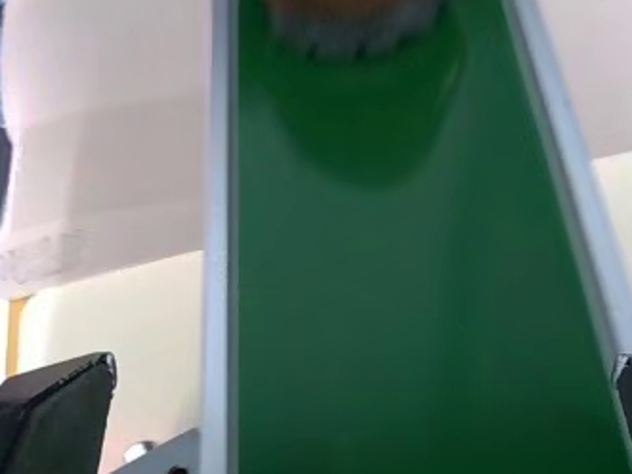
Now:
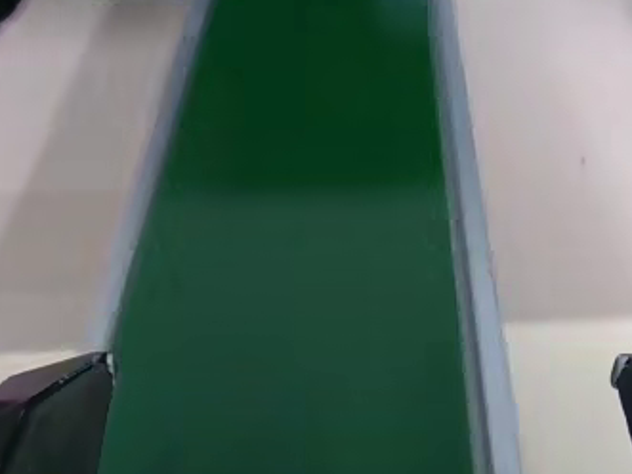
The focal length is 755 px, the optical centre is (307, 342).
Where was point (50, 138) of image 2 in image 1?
[93, 53]
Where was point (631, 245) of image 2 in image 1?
out of view
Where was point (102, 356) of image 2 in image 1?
on the gripper
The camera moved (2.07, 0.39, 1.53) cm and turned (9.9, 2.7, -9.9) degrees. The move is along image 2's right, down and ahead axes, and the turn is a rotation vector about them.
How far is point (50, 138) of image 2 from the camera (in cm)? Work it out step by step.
In image 1: (93, 53)
Lens distortion: small
Corrected for the turn = (93, 53) rotated by (-9.9, -2.7, 9.9) degrees = (107, 158)
Disparity in x = 107 - 50 = 57 px
Pixels from centre = 107 - 307 = -200 px
Depth = (focal length * move right - pixels from centre * move ahead) / disparity = (755 * 2.07 - (-200) * 1.53) / 57 = (1562.85 - (-306)) / 57 = 1868.85 / 57 = 32.8 cm
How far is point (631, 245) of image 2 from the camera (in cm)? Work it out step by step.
In image 1: out of view, so can't triangulate
Depth by eye ≈ 26.8 cm
